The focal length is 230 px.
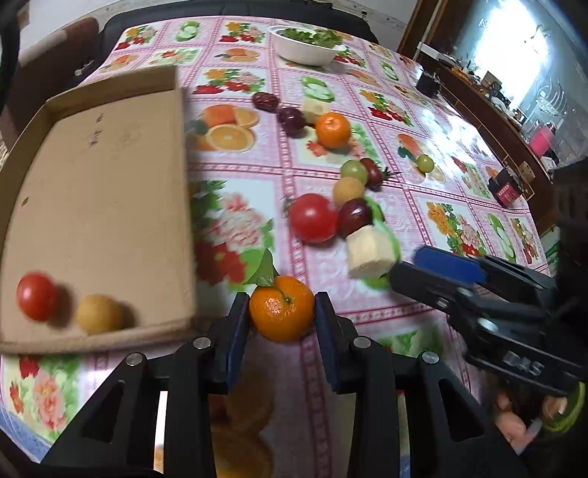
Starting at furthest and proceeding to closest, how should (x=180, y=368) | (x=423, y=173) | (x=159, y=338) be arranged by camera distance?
1. (x=423, y=173)
2. (x=159, y=338)
3. (x=180, y=368)

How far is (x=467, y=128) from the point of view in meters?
0.400

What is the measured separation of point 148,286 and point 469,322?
17.1 cm

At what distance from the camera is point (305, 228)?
0.141 meters

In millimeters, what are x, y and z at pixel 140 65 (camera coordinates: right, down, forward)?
(-262, -306, 252)

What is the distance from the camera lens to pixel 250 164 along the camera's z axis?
0.185 m

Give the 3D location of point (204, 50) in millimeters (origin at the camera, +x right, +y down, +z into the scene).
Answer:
(-164, -357, 307)

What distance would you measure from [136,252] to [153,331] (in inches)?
2.66

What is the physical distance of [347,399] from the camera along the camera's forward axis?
106 millimetres

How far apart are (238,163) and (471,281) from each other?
0.666ft

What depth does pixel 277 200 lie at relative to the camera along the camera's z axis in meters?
0.171

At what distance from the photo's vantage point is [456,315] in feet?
0.302

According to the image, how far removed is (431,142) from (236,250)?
33.6 cm

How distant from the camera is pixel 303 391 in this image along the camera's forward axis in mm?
107

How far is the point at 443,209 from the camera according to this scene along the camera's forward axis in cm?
22.0

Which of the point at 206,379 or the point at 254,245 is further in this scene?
the point at 254,245

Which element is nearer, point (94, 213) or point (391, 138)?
point (94, 213)
